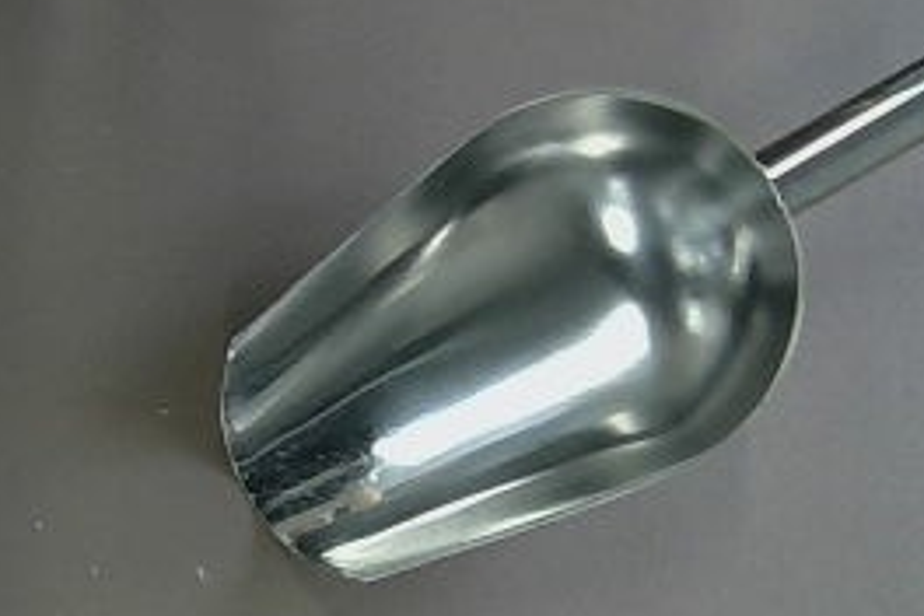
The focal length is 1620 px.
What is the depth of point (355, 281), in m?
0.403
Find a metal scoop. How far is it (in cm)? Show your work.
Location: (558, 316)
Endpoints: (565, 94), (775, 374)
Size in the image = √((775 − 565)² + (374 − 94)²) = 350 px
True size ≈ 8.6 cm
Distance from the camera = focal length × true size / size in the image = 1620 × 8.6 / 350 = 39.8 cm
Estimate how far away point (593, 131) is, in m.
0.401
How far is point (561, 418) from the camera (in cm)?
40.6
